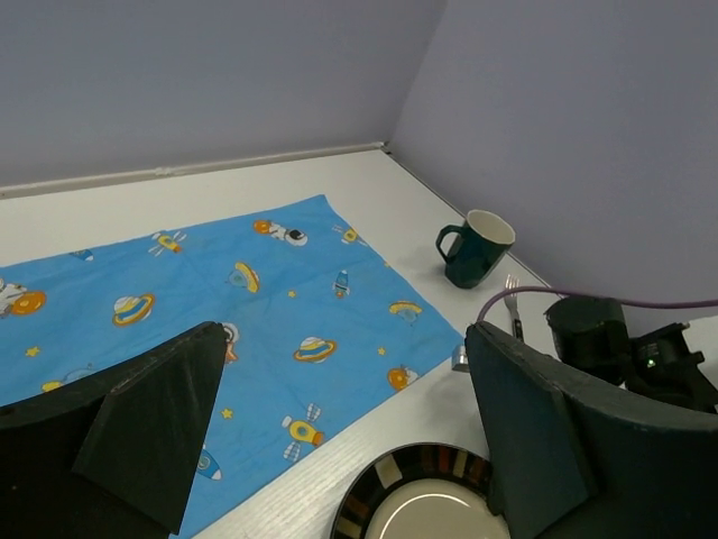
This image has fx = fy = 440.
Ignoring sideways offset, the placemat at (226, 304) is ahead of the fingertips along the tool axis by 23 cm.
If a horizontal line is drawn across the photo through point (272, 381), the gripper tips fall above it.
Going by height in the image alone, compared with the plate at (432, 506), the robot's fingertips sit higher.
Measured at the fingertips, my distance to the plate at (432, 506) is 37 cm.
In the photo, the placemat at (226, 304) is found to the left of the gripper.
